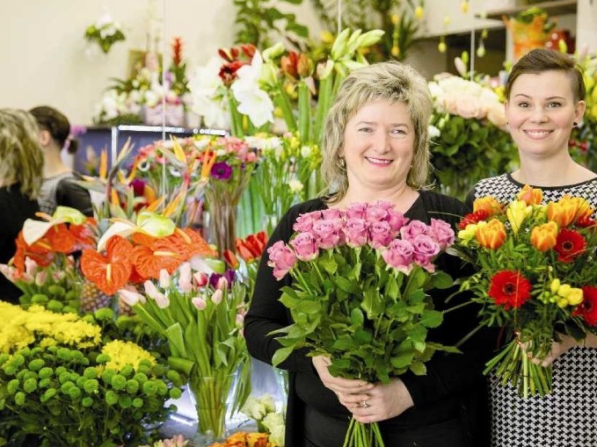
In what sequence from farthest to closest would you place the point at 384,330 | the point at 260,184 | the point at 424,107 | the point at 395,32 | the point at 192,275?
the point at 395,32, the point at 260,184, the point at 192,275, the point at 424,107, the point at 384,330

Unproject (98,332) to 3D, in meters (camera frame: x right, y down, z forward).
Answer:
(-0.47, 0.25, 2.17)

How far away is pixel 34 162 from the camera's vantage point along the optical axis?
2.46 metres

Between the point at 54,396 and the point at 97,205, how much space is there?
646mm

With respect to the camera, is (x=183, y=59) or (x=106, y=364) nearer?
(x=106, y=364)

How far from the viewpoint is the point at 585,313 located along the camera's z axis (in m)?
1.49

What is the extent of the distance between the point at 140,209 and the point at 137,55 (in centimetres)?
47

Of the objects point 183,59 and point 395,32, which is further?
point 395,32

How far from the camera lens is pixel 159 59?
283 cm

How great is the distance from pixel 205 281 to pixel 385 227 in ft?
2.92

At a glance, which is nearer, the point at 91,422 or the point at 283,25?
the point at 91,422

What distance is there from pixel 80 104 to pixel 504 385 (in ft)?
4.57

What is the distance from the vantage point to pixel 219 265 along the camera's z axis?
7.58 ft

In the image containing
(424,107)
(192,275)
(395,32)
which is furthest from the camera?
(395,32)

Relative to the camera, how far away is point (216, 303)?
224 cm

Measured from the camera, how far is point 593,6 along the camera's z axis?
4.25m

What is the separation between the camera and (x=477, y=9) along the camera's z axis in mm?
3887

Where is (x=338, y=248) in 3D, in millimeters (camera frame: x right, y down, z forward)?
(65, 40, 1504)

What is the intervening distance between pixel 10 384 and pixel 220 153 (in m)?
0.85

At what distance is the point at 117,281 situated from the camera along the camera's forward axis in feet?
7.42

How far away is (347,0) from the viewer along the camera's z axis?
334 cm

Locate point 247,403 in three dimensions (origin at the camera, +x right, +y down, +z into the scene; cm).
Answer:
(-13, 45, 233)

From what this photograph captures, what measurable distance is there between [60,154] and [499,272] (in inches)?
56.5
